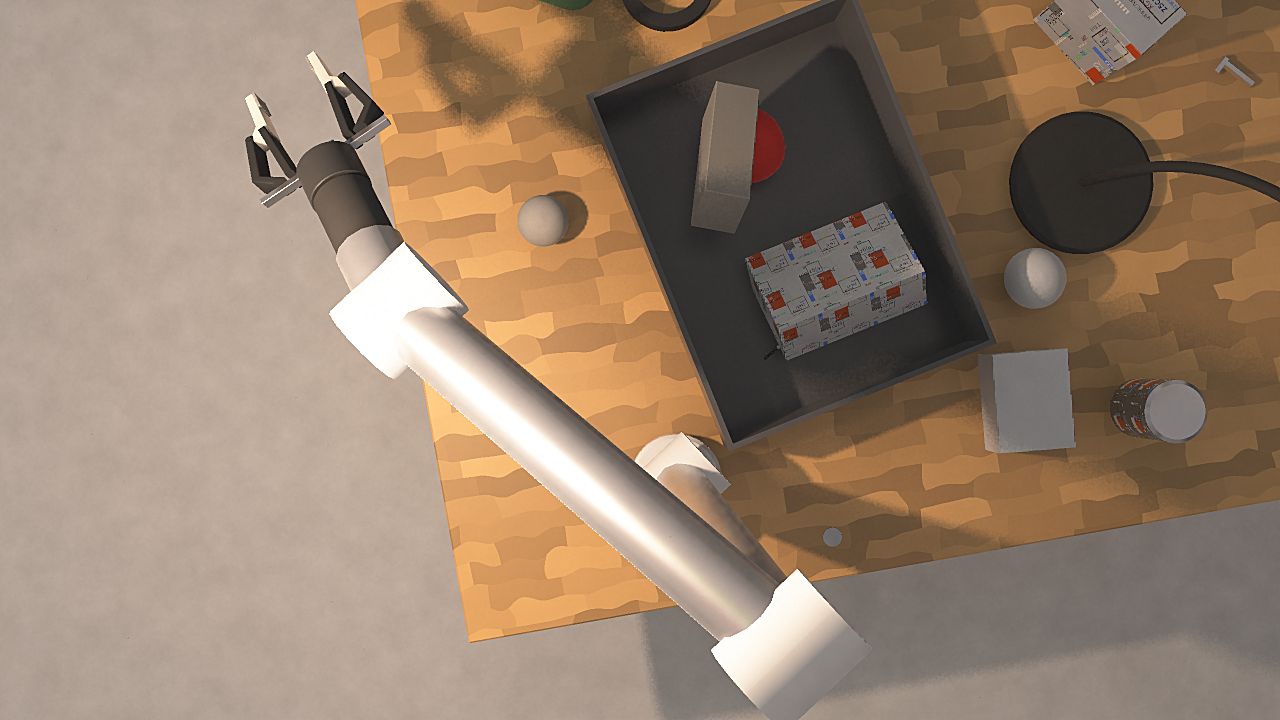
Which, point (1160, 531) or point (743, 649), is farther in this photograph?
point (1160, 531)

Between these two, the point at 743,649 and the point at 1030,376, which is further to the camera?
the point at 1030,376

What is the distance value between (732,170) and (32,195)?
1.299 meters

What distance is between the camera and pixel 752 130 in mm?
1483

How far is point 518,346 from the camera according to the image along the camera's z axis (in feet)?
5.414

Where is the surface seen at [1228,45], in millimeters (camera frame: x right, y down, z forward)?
(661, -353, 1650)

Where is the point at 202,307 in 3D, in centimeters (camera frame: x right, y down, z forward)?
(-67.1, -8.1, 225.5)

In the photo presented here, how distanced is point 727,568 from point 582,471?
13.2cm

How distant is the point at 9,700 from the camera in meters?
2.255

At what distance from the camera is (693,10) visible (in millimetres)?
1626

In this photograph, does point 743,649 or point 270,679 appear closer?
point 743,649

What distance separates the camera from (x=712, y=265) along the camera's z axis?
5.404 ft

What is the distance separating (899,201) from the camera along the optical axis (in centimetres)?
164.7

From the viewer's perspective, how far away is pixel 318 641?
2.255m

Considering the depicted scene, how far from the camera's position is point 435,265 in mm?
1650

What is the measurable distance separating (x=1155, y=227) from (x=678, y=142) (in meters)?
0.544

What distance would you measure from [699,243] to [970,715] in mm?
1010
